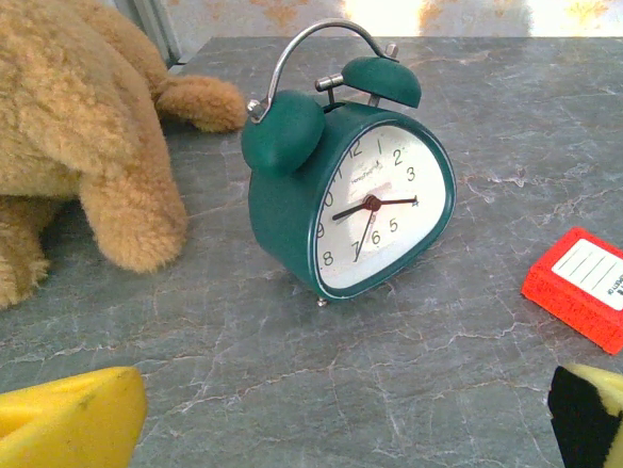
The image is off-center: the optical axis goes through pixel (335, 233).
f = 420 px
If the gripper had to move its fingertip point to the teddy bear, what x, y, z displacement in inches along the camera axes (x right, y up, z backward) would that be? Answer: (-4.1, 3.7, -3.2)
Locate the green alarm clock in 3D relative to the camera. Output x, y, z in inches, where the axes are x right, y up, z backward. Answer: (0.3, 0.7, -6.9)
